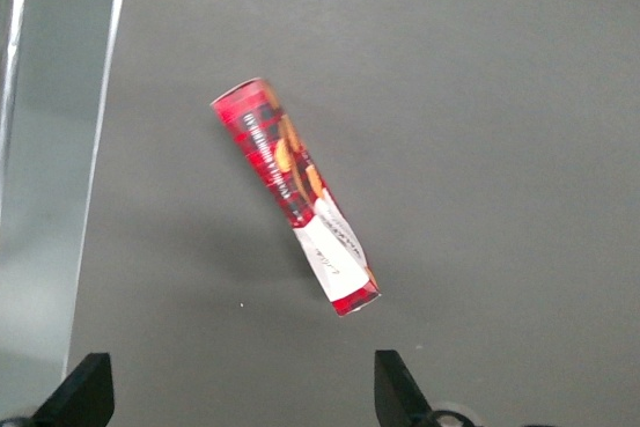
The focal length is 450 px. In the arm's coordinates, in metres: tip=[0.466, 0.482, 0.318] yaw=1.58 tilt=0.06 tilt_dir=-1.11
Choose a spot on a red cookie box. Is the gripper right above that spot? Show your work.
Red cookie box: at (293, 198)
Going straight down, the gripper lands at: (275, 204)
Error right in the image: about 0.019 m
Error up in the image: about 0.024 m
Image right, in the arm's axes = (cos(yaw), sin(yaw)) = (cos(1.58), sin(1.58)) = (-0.009, 1.000)
Image up, in the arm's axes = (-sin(yaw), cos(yaw)) = (-1.000, -0.009)
Move = error right * image right + error up * image up = 0.019 * (-0.009, 1.000) + 0.024 * (-1.000, -0.009) = (-0.024, 0.019) m
New position = tip + move = (0.466, 0.482) + (-0.024, 0.019) = (0.442, 0.501) m
Distance to move = sqrt((-0.024)^2 + 0.019^2) = 0.031 m
Lined up (within 0.02 m)? 0.031 >= 0.02, so no
